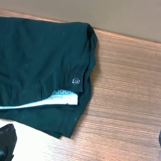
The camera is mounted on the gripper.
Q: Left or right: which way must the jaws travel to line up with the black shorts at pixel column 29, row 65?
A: Left
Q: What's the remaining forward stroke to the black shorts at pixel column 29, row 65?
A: 0.238 m
